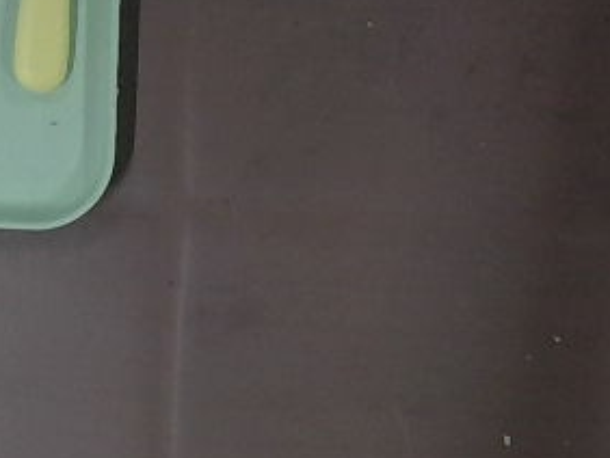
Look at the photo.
From the viewpoint of this photo, point column 120, row 52 is sixteen inches away.
The camera sees point column 33, row 443 at a depth of seventeen inches.
The z-distance from the camera to point column 412, row 201 is eighteen inches.
The camera sees point column 476, row 392 at a depth of eighteen inches.
Point column 236, row 376 lies at roughly eighteen inches from the camera.
From where the picture was taken, point column 299, row 150 is about seventeen inches away.
Between point column 236, row 376 and point column 299, row 150, the distance is four inches.
A straight line from point column 574, row 415 to point column 120, row 52 would be ten inches long.
